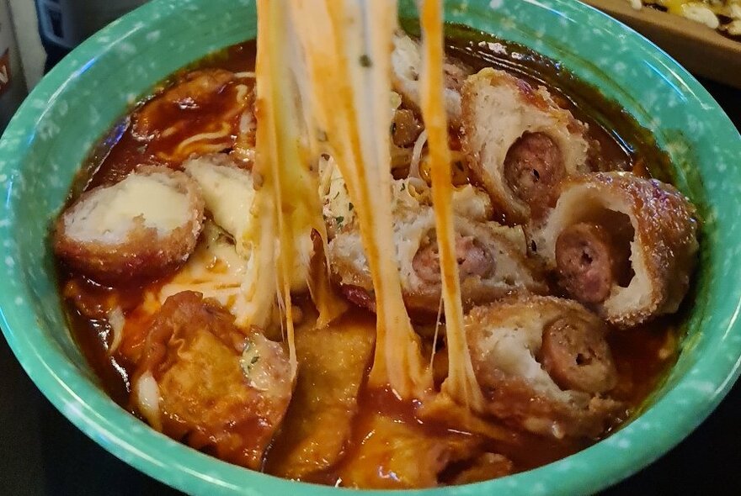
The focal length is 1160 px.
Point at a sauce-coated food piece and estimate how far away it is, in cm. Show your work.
Location: (211, 380)
Edges: (156, 318), (269, 444)
Apparent size = sqrt((269 - 156)^2 + (444 - 318)^2) = 169 px
Physical size ≈ 4.7 cm
Depth = focal length * physical size / apparent size = 1160 * 4.7 / 169 = 32.3 cm
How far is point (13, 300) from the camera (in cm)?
31.5
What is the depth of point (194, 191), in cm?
36.8
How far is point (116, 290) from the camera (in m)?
0.355
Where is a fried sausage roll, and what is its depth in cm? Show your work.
Location: (422, 258)
Edges: (329, 253), (525, 256)
Apparent size = sqrt((525 - 329)^2 + (256 - 253)^2) = 196 px
Physical size ≈ 5.8 cm
Depth = focal length * physical size / apparent size = 1160 * 5.8 / 196 = 34.3 cm
